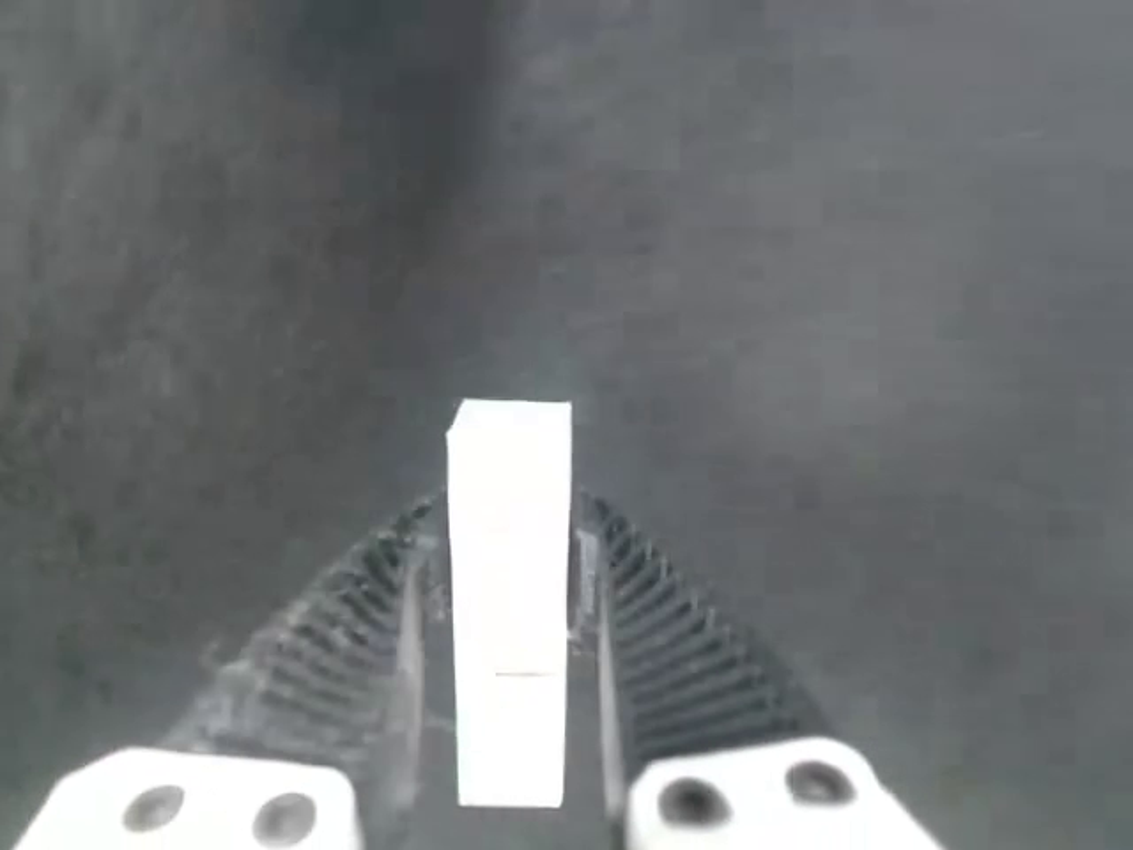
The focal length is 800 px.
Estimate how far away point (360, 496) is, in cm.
17.2
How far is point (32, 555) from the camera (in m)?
0.170
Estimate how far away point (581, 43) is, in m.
0.157
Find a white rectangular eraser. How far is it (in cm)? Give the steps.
Location: (508, 585)
Opposite edges: (452, 602), (567, 602)
Span in pixels = 567 - 452 = 115 px
Real span ≈ 1.8 cm
Depth = focal length × real span / span in pixels = 800 × 1.8 / 115 = 12.5 cm
